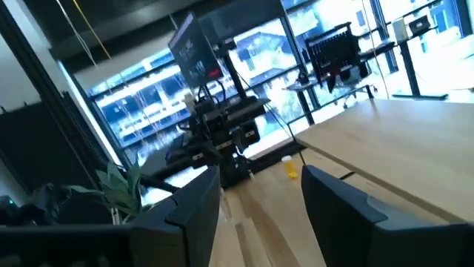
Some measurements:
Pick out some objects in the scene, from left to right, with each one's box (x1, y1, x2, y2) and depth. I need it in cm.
1. green potted plant: [67, 162, 145, 224], 63.0 cm
2. yellow bottle: [281, 156, 298, 179], 67.2 cm
3. black office chair: [305, 22, 370, 93], 246.1 cm

